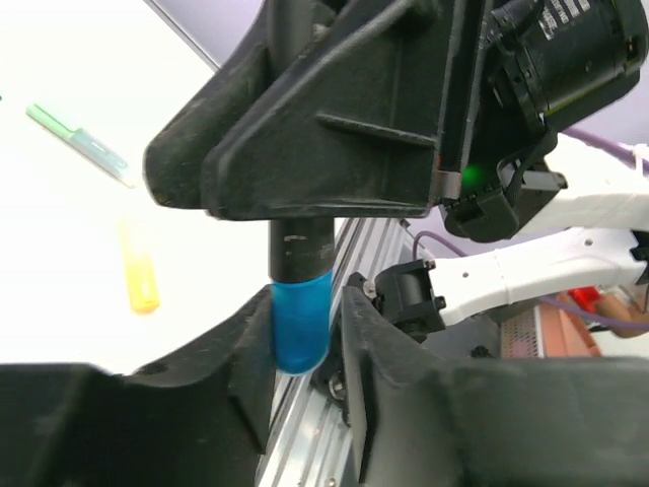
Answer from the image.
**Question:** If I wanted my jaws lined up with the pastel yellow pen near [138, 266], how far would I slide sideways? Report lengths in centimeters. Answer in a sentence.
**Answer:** The sideways correction needed to align the end effector with the pastel yellow pen near [138, 266] is 17.3 cm left.

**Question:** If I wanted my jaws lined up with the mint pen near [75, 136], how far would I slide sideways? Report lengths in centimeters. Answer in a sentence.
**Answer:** The sideways correction needed to align the end effector with the mint pen near [75, 136] is 24.7 cm left.

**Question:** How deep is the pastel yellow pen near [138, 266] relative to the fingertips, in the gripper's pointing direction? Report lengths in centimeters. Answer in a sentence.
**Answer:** The forward distance from the fingertips along the gripper's pointing direction to the pastel yellow pen near [138, 266] is 14.2 cm.

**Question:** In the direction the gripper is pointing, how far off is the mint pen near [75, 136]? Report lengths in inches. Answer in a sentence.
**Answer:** The remaining forward travel before the fingers are even with the mint pen near [75, 136] is 10.1 in.

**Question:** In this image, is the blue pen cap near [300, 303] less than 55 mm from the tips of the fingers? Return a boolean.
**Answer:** true

